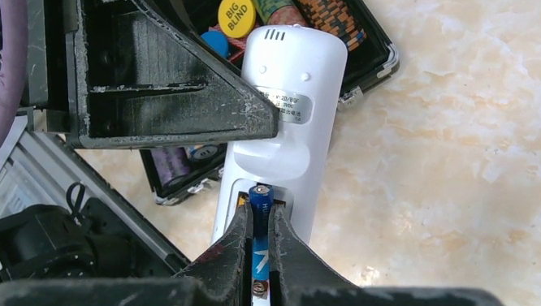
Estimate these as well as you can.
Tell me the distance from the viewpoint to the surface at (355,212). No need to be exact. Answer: That's 34 centimetres.
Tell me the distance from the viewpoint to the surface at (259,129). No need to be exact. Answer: That's 14 centimetres.
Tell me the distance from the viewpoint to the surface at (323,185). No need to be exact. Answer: That's 36 centimetres.
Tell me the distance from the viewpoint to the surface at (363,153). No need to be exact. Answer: That's 35 centimetres.
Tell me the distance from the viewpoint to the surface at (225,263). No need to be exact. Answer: That's 8 centimetres.
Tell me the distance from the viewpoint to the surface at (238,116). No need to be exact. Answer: That's 14 centimetres.
